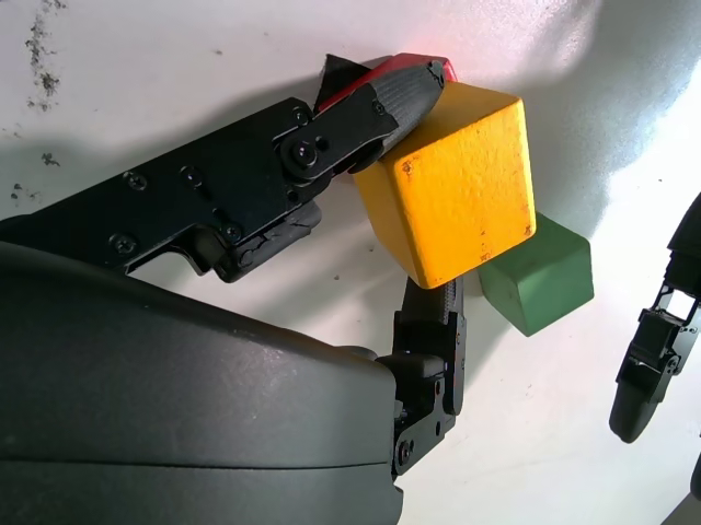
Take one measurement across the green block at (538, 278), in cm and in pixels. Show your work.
Physical size ~ 6.4 cm
Opposite edges: (501, 313), (583, 238)
Apparent size = sqrt((583 - 501)**2 + (313 - 238)**2) = 111 px
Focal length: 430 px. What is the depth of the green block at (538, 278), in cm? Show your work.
Depth = focal length * physical size / apparent size = 430 * 6.4 / 111 = 24.8 cm
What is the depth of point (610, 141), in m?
0.260
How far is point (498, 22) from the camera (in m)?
0.204
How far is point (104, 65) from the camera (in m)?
0.164
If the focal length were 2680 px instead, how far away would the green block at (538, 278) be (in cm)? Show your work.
Depth = focal length * physical size / apparent size = 2680 * 6.4 / 111 = 154.5 cm
